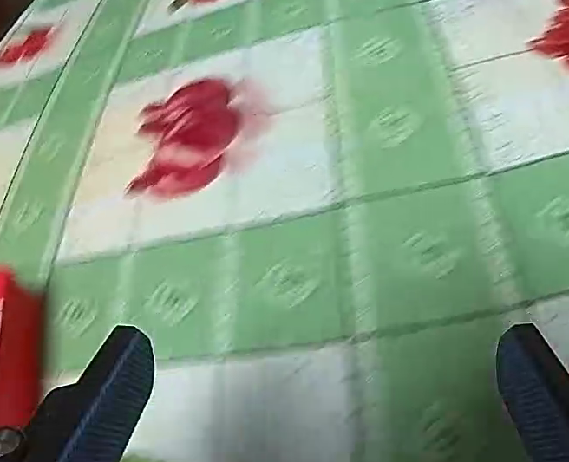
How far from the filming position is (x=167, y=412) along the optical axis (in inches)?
7.10

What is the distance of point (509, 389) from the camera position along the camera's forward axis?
0.103 m

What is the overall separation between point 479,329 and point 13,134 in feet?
1.060

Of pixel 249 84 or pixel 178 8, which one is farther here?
pixel 178 8

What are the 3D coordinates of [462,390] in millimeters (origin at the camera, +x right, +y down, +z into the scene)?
(54, 50, 153)

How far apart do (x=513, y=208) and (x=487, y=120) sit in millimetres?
48

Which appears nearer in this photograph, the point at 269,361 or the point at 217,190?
the point at 269,361

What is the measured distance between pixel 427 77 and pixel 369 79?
0.095 ft

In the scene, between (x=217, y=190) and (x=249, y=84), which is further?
(x=249, y=84)

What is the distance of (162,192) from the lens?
249 mm

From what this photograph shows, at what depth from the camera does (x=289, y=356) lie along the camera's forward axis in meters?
0.179

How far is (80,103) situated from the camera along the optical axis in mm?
327

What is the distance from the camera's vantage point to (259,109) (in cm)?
26.3

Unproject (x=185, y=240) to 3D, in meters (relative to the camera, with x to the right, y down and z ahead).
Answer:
(-0.042, 0.004, 0.226)

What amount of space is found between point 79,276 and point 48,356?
0.041 metres

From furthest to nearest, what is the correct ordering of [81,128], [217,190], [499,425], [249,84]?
[81,128] → [249,84] → [217,190] → [499,425]

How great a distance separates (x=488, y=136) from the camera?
0.677ft

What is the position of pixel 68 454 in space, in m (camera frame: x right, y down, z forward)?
(-0.035, 0.036, 0.075)

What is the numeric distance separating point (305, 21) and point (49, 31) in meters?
0.275

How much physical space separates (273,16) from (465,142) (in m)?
0.166

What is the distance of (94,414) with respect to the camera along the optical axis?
0.281 ft

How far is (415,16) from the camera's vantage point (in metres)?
0.271

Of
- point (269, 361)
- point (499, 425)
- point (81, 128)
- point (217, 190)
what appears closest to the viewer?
point (499, 425)
